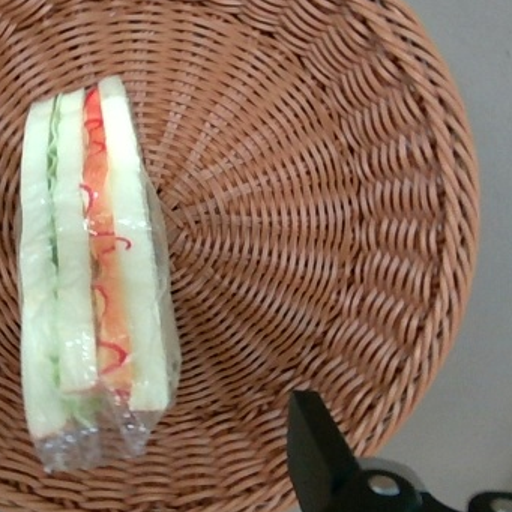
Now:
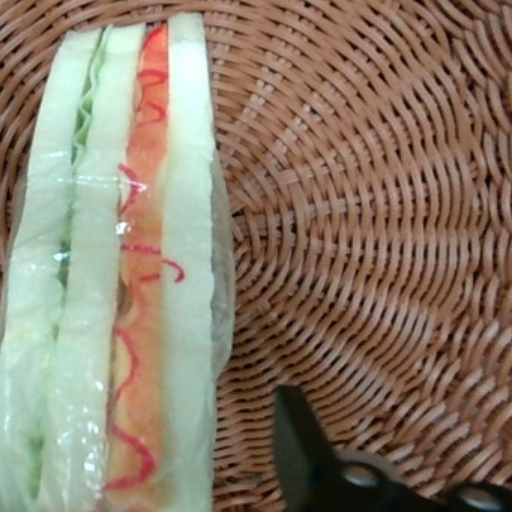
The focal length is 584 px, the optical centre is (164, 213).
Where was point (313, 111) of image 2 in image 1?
[212, 126]
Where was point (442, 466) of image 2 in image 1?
[358, 362]
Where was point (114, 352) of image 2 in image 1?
[95, 300]
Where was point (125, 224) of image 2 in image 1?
[89, 220]
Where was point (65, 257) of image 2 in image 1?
[53, 247]
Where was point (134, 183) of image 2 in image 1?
[90, 194]
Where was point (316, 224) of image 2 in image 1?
[232, 205]
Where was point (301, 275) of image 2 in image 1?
[230, 244]
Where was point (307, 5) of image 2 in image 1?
[193, 54]
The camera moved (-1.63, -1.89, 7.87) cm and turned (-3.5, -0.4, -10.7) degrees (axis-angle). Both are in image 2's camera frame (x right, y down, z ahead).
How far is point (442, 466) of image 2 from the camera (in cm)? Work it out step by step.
Match in image 1: (358, 362)
Lens distortion: small
Corrected for the turn = (358, 362) rotated by (3.5, 0.4, 10.7) degrees = (332, 358)
Parallax in x = 332 − 442 = -110 px
Pixels from centre = 332 − 164 = 168 px
Depth = (focal length × move right − pixels from centre × move ahead) / parallax = (584 × (-1.63) − 168 × 7.87) / (-110) = (-951.92 − 1322.16) / (-110) = -2274.08 / (-110) = 20.7 cm
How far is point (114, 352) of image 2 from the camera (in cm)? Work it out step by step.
Match in image 1: (95, 300)
Lens distortion: small
Corrected for the turn = (95, 300) rotated by (3.5, 0.4, 10.7) degrees = (88, 250)
Parallax in y = 250 − 352 = -102 px
Pixels from centre = 250 − 213 = 37 px
Depth = (focal length × move down − pixels from centre × move ahead) / parallax = (584 × (-1.89) − 37 × 7.87) / (-102) = (-1103.76 − 291.19) / (-102) = -1394.95 / (-102) = 13.7 cm
